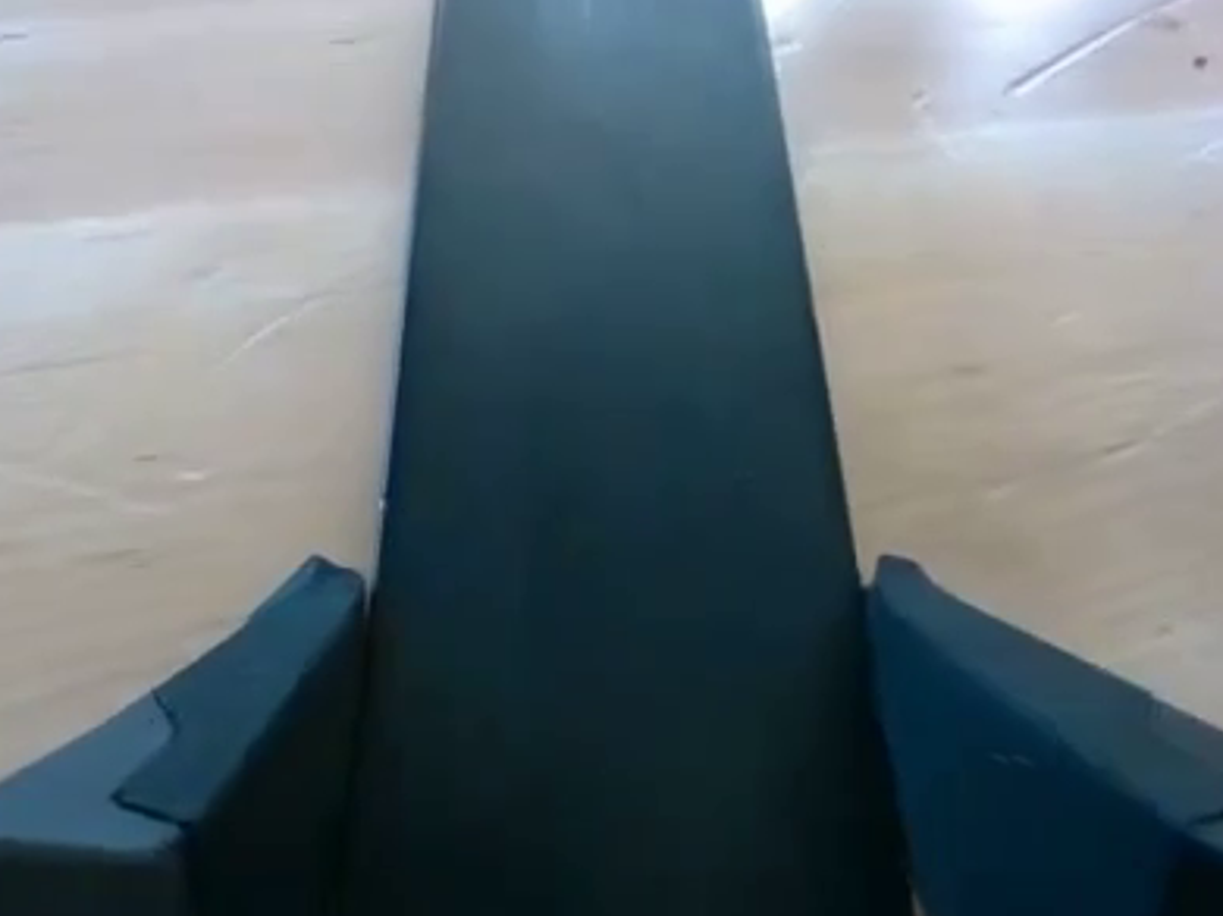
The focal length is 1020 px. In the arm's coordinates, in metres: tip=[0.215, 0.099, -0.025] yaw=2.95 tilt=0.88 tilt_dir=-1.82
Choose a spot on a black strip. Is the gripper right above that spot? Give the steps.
Black strip: at (625, 836)
Spot straight below the gripper: (606, 616)
Gap right in the picture ≈ -0.001 m
Gap up in the picture ≈ -0.025 m
Picture right, in the arm's axes = (cos(yaw), sin(yaw)) = (cos(2.95), sin(2.95)) = (-0.982, 0.190)
Picture up, in the arm's axes = (-sin(yaw), cos(yaw)) = (-0.190, -0.982)
Move = gap right · picture right + gap up · picture up = -0.001 · (-0.982, 0.190) + (-0.025) · (-0.190, -0.982) = (0.006, 0.024) m
New position = tip + move = (0.215, 0.099) + (0.006, 0.024) = (0.221, 0.123) m
Length of the move = √(0.006² + 0.024²) = 0.025 m
Lined up (within 0.02 m)? 0.025 ≥ 0.02, so no
